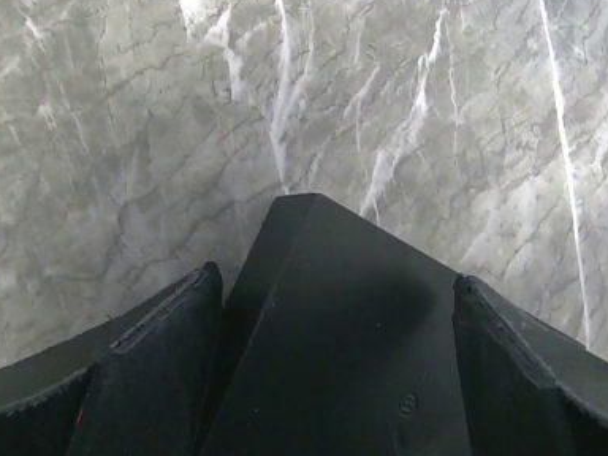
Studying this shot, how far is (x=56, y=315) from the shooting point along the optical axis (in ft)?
0.47

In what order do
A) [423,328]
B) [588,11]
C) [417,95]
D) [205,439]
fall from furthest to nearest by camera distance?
[588,11], [417,95], [423,328], [205,439]

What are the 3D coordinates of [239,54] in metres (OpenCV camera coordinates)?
(-0.016, -0.045, 0.160)

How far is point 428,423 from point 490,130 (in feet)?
0.31

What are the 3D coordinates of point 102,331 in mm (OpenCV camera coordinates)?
(-33, 17, 107)

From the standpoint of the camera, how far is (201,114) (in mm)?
156

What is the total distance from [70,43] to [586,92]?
0.17 metres

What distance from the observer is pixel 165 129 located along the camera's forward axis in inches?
6.00

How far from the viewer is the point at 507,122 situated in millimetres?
197

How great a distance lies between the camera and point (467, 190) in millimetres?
191

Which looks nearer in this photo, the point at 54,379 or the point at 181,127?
the point at 54,379

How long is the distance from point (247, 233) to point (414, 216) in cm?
5.2

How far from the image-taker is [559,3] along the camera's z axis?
0.21 metres

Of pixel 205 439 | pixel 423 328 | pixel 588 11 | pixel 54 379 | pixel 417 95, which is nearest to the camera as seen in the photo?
pixel 54 379

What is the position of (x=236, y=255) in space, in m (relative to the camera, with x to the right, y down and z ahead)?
(-0.017, 0.007, 0.160)

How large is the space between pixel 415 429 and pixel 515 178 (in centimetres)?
9.0

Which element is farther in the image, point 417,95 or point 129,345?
point 417,95

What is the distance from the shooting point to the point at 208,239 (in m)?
0.16

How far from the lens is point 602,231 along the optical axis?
0.22m

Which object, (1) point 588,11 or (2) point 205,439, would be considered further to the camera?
(1) point 588,11

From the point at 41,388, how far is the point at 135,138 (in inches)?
3.17

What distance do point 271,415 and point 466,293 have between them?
0.05 m

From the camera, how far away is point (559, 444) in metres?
0.07
